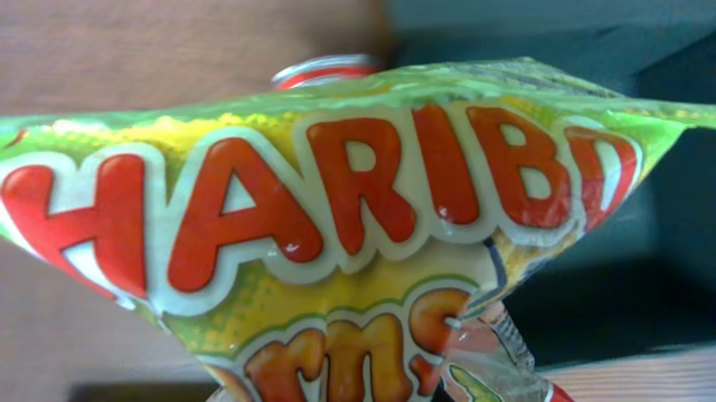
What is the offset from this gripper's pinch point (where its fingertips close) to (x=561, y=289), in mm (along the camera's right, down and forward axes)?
(148, 31, 169)

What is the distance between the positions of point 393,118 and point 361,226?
0.80 inches

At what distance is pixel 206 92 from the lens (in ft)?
0.847

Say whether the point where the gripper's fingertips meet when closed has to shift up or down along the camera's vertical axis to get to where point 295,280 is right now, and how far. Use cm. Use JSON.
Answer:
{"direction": "up", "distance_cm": 2.1}

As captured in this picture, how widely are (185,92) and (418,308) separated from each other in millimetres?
257

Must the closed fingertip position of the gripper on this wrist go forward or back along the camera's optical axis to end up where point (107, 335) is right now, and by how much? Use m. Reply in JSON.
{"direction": "forward", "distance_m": 0.149}

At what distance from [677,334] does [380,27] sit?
0.904ft

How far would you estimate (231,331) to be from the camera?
0.180 ft

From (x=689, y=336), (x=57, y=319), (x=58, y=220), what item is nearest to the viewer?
(x=58, y=220)

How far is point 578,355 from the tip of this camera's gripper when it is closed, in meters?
0.180

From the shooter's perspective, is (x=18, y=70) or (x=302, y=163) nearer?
(x=302, y=163)

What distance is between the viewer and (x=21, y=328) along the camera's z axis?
240 mm

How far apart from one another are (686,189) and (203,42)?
347 millimetres

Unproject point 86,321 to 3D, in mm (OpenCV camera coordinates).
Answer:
(-186, 81, 244)

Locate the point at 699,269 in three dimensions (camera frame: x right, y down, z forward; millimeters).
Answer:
(222, 45, 236)

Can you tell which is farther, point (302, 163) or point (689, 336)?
point (689, 336)

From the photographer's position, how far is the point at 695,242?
23.7 cm

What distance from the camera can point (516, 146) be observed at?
0.213 ft

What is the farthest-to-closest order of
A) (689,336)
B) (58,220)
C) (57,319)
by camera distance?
(57,319) → (689,336) → (58,220)

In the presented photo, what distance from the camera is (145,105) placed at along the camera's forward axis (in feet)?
0.836

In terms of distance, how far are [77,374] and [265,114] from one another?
28.1cm

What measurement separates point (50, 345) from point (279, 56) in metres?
0.252

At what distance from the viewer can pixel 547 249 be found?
0.213 feet

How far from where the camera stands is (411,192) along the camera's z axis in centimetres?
6.2

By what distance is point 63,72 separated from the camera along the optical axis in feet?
0.830

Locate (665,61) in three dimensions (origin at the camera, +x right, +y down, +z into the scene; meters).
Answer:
(0.193, -0.089, 0.228)
